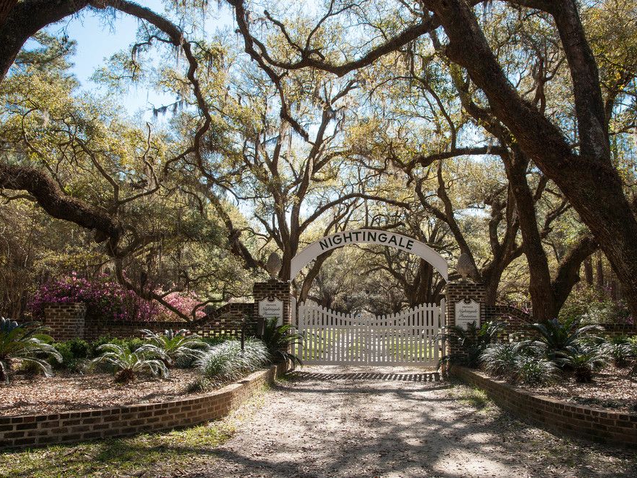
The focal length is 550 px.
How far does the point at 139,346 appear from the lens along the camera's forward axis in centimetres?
887

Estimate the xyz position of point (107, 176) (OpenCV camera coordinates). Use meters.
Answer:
(-5.25, -1.55, 13.89)

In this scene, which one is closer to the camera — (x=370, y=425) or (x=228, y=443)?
(x=228, y=443)

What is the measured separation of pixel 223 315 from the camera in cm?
1201

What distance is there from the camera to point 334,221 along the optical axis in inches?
866

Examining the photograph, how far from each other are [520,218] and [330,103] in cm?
762

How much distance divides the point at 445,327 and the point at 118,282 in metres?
9.13

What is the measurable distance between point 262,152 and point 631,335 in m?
11.4

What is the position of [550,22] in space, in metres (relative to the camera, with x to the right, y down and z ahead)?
(5.34, -4.99, 12.53)

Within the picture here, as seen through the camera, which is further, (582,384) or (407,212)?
(407,212)

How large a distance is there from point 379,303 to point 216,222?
26.1 meters

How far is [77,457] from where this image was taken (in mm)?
4744

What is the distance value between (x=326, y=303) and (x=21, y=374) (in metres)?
32.2

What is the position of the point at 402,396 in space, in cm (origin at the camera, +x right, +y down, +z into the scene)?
(140, 264, 919)

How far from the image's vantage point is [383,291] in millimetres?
39352

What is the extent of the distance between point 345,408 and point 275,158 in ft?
39.4

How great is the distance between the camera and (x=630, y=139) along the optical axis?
16024mm

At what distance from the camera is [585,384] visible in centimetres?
710

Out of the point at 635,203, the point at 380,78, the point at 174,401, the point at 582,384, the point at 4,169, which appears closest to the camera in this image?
the point at 174,401

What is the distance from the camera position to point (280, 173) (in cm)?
2130

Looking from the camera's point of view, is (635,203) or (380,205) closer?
(635,203)

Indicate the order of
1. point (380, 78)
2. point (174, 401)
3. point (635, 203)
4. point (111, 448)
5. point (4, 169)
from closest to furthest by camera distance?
point (111, 448)
point (174, 401)
point (4, 169)
point (635, 203)
point (380, 78)

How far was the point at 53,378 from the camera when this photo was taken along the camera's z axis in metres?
7.51
